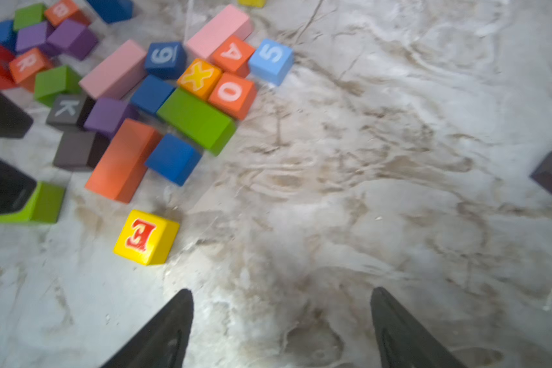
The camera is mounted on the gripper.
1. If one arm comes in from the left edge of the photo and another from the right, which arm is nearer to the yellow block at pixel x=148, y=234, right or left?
Left
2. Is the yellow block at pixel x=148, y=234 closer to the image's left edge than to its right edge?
Yes
